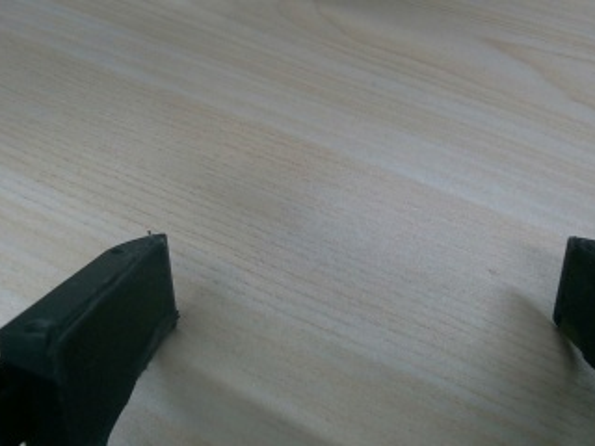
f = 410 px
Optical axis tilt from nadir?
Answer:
27°
